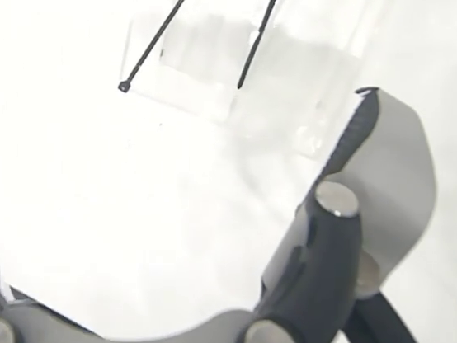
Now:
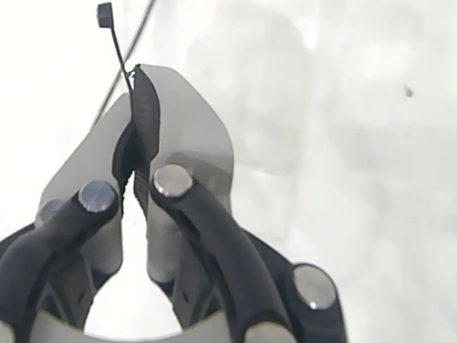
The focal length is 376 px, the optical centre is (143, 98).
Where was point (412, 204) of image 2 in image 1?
[433, 136]
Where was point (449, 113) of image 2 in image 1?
out of view
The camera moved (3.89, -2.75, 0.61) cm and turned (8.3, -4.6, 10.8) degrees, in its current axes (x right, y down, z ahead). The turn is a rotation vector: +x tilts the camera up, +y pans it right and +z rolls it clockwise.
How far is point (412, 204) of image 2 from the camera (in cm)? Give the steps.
Same point in image 1: (433, 136)
Lens distortion: small
Without the rotation = (433, 136) rotated by (-8.3, 4.6, -10.8) degrees = (497, 133)
Parallax in x = 497 - 412 = 85 px
Pixels from centre = 497 - 143 = 354 px
Depth = (focal length * move right - pixels from centre * move ahead) / parallax = (376 * 3.89 - 354 * 0.61) / 85 = (1462.64 - 215.94) / 85 = 1246.7 / 85 = 14.7 cm
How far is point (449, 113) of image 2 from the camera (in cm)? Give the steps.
Same point in image 1: out of view, so can't triangulate
Depth ≈ 13.2 cm
